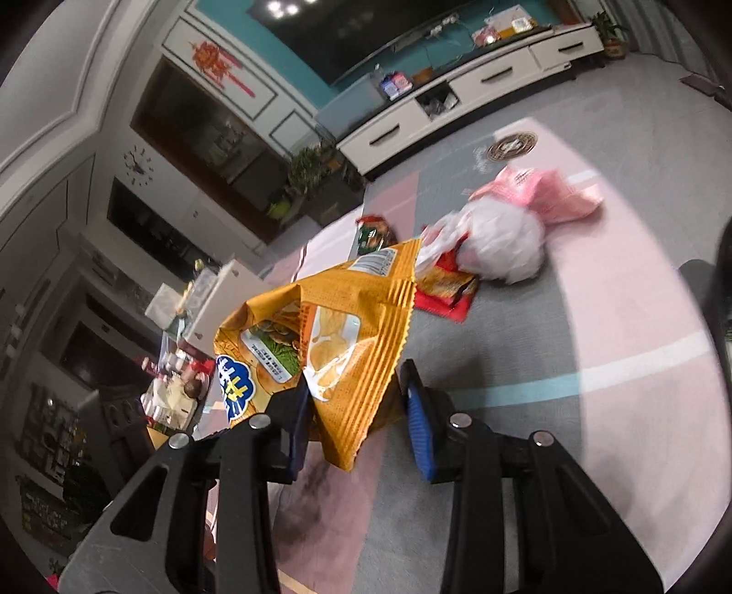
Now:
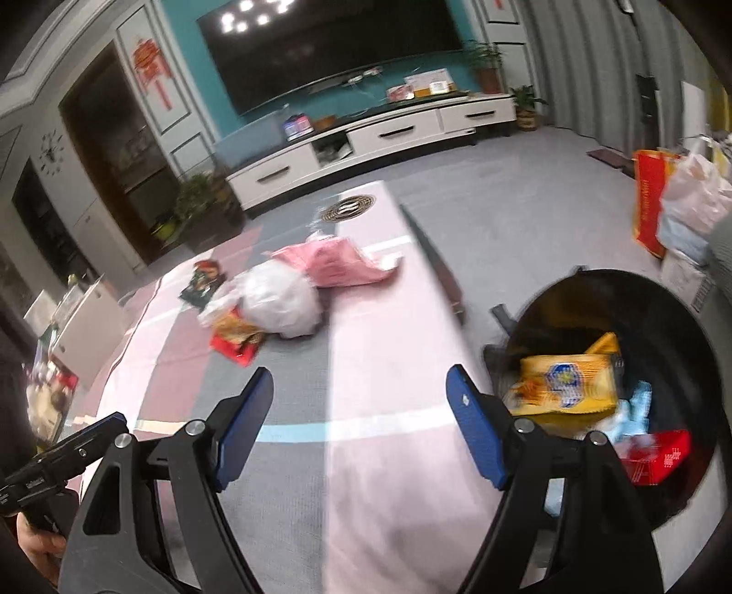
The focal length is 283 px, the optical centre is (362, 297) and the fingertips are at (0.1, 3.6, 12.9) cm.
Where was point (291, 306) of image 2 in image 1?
[523, 244]
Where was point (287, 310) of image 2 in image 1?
[520, 249]
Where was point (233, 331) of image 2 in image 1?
[439, 283]
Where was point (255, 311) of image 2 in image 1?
[486, 253]
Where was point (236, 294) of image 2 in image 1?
[447, 239]
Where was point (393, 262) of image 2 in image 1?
[598, 194]
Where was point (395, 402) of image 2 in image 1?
[645, 340]
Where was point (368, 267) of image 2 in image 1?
[583, 200]
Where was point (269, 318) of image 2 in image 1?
[501, 260]
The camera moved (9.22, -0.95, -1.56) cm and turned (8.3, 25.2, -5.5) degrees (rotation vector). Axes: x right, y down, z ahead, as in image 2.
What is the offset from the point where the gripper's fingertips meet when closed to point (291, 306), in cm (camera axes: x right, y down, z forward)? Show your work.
In image 1: (523, 244)
Lens distortion: too large to triangulate
Depth by eye ≈ 23.5 cm
Right of the camera ≈ -6.1 cm
Down from the camera ≈ 0.7 cm
From the fingertips = (right, down, depth) - fingertips = (-6.1, 0.7, 23.5) - (0.1, 3.6, 12.9) = (-6.2, -2.9, 10.6) cm
Between the fingers? no
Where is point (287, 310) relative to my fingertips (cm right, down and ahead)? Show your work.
In image 1: (520, 249)
Lens distortion: too large to triangulate
Depth by eye ≈ 23.5 cm
Right of the camera ≈ -6.4 cm
Down from the camera ≈ 1.1 cm
From the fingertips = (right, down, depth) - fingertips = (-6.4, 1.1, 23.5) - (0.1, 3.6, 12.9) = (-6.5, -2.5, 10.6) cm
Between the fingers? no
